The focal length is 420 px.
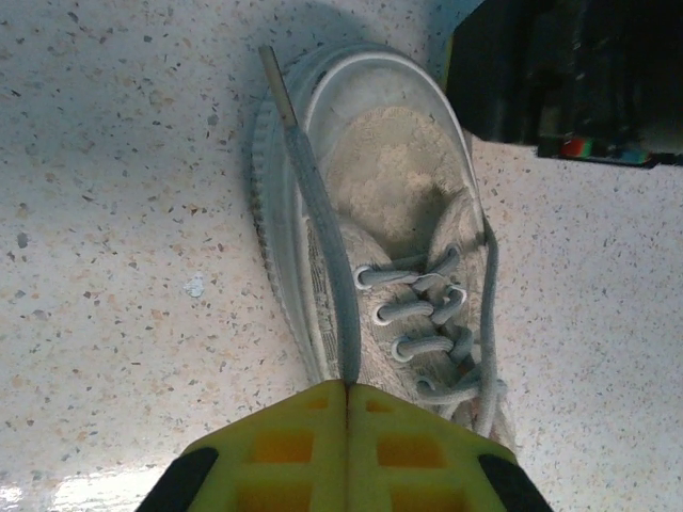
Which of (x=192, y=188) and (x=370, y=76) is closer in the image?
(x=370, y=76)

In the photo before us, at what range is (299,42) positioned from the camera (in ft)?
0.62

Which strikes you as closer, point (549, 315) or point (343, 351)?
point (343, 351)

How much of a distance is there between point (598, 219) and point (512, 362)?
111 mm

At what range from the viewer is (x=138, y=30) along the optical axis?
0.16m

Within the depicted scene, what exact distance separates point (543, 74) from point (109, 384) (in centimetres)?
19.9

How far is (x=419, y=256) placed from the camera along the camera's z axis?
0.17m

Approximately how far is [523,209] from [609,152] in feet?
0.34

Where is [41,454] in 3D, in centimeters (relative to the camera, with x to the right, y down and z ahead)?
(-11.5, 7.7, 15.8)

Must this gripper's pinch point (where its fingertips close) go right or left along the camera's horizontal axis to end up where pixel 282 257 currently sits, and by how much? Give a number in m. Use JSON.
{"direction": "left", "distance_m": 0.024}

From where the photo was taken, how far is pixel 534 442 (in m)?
0.25

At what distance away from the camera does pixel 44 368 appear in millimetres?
157

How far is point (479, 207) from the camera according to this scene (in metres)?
0.18

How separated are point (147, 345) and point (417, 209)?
0.412 feet

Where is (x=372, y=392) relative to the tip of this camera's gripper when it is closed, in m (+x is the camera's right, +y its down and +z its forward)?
(0.005, -0.006, -0.009)

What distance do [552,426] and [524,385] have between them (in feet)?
0.12

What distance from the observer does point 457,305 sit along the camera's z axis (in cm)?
15.7

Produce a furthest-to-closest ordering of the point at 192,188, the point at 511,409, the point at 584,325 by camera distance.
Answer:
the point at 584,325 → the point at 511,409 → the point at 192,188

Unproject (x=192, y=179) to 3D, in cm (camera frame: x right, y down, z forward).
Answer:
(-6.3, -3.2, 17.4)

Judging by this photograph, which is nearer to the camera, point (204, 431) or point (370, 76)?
point (370, 76)

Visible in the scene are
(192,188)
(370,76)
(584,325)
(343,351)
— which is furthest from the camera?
(584,325)

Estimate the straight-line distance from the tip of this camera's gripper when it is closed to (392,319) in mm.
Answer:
64

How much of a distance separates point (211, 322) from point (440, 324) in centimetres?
9.6

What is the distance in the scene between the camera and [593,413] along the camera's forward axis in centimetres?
27.4

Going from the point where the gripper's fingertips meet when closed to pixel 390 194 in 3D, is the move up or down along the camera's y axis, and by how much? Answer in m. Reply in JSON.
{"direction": "up", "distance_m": 0.059}

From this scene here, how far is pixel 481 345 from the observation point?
16.2 centimetres

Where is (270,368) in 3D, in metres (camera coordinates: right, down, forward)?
(-0.032, 0.052, 0.190)
